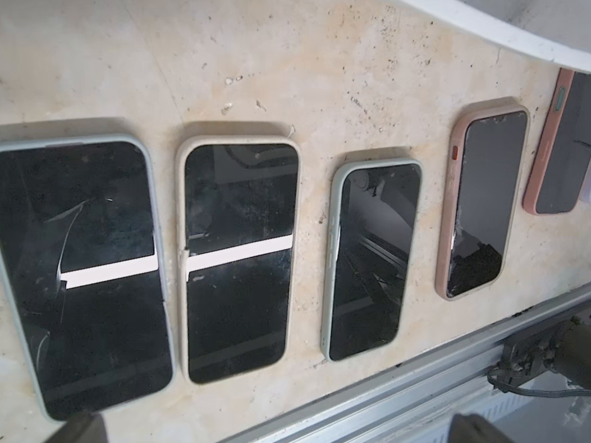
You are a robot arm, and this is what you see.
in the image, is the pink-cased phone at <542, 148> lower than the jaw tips No.
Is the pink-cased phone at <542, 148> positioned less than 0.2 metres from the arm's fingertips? No.
